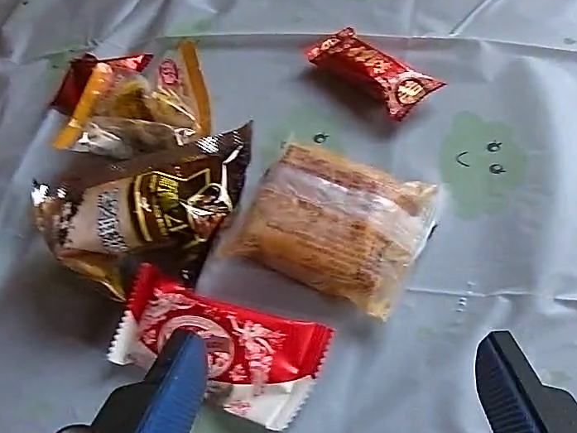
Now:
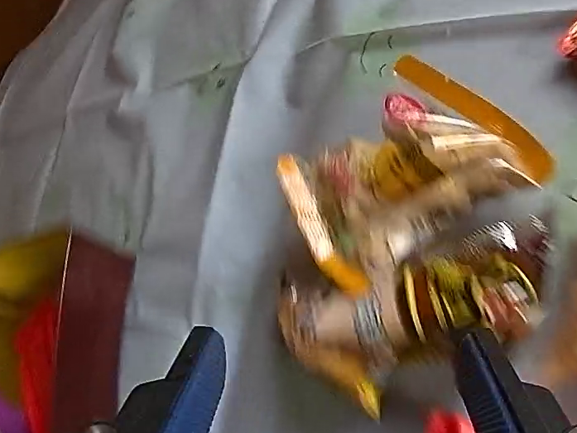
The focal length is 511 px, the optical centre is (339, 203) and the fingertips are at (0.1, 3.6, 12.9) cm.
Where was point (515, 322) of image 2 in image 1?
[215, 224]
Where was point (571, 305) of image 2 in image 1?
[254, 203]
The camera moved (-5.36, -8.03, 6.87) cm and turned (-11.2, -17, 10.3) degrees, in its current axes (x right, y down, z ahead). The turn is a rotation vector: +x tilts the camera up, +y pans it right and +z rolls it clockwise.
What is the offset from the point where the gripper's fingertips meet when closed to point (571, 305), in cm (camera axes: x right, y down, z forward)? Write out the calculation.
Same point in image 1: (254, 203)
Lens distortion: noticeable, but triangulation still works here
With the camera's turn undone = (254, 203) rotated by (11.2, 17, -10.3) degrees = (399, 104)
Parallax in y = 104 - 305 = -201 px
Pixels from centre = 104 - 203 = -99 px
Depth = (focal length · move down - pixels from centre · move ahead) / parallax = (511 · (-8.03) - (-99) · 6.87) / (-201) = (-4103.33 - (-680.13)) / (-201) = -3423.2 / (-201) = 17.0 cm
Right of the camera ≈ 8.5 cm
Down from the camera ≈ 3.7 cm
Offset = (right, down, depth) - fingertips = (8.5, 3.7, 17.0) - (0.1, 3.6, 12.9) = (8.4, 0.1, 4.1) cm
Between the fingers? no
